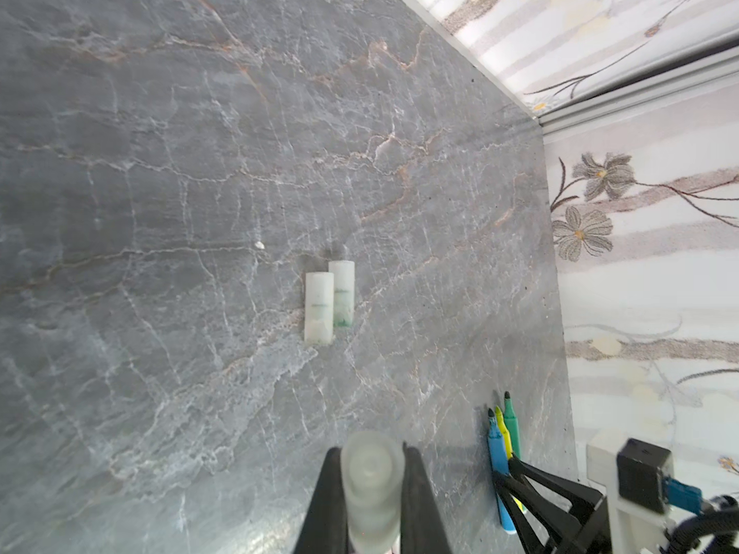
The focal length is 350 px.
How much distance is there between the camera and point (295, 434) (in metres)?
0.180

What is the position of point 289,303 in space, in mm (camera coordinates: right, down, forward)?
(-42, 13, 182)

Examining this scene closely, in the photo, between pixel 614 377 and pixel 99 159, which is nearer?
pixel 99 159

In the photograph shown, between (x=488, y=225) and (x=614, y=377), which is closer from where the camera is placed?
(x=488, y=225)

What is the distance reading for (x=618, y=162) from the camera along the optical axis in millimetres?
613

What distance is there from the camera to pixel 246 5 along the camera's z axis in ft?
0.577

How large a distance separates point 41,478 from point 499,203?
434 mm

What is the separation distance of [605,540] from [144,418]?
33.1 cm

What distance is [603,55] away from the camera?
0.504 meters

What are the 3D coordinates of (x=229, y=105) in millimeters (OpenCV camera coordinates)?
(-67, -78, 165)

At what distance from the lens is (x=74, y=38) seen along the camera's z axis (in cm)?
12.3

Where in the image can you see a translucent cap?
[372, 490]

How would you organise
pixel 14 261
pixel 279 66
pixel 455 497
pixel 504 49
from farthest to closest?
pixel 504 49, pixel 455 497, pixel 279 66, pixel 14 261

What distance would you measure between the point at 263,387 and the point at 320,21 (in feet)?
0.678

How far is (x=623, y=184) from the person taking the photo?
24.04 inches

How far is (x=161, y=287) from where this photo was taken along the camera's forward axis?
13.9cm

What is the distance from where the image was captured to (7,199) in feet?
0.356

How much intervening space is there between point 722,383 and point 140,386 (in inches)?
31.11
